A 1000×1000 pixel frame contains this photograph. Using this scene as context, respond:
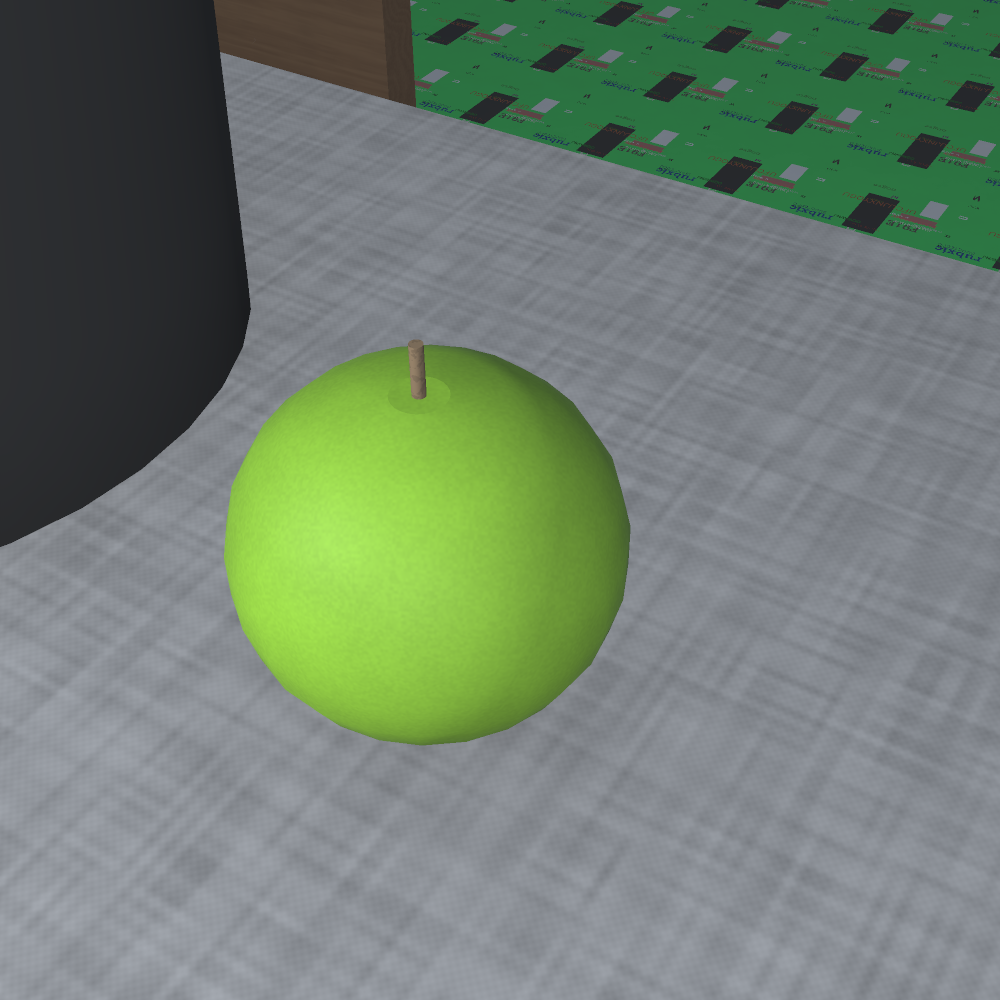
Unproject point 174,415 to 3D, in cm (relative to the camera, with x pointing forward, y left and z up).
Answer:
(32.9, 7.5, 1.9)

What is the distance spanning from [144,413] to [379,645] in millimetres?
119

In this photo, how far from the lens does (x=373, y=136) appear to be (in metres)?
0.44

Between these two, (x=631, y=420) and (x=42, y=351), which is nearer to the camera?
(x=42, y=351)

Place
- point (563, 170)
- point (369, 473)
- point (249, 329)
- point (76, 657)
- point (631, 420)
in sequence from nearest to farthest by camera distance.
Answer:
point (369, 473) → point (76, 657) → point (631, 420) → point (249, 329) → point (563, 170)

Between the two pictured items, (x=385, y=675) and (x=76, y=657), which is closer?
(x=385, y=675)

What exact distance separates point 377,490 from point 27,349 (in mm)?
100

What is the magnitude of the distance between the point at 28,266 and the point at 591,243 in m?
0.17

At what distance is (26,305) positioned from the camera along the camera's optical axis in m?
0.28

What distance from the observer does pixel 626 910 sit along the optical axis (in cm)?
23.7

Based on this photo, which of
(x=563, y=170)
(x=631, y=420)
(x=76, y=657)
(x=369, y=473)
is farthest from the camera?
(x=563, y=170)

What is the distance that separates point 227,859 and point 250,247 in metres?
0.20

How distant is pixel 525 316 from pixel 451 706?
0.16 m

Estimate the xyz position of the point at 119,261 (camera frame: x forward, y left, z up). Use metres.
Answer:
(0.293, 0.078, 0.049)

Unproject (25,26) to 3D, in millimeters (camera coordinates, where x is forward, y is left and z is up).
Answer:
(251, 83, 83)

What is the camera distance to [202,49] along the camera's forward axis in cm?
30.7

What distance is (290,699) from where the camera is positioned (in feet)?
0.89

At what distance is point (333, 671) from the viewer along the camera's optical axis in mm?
230

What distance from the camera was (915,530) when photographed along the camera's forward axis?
305 mm

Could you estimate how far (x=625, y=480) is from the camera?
0.32m

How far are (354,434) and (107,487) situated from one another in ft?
0.36

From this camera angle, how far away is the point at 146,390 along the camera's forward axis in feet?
1.04

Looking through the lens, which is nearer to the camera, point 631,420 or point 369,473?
point 369,473
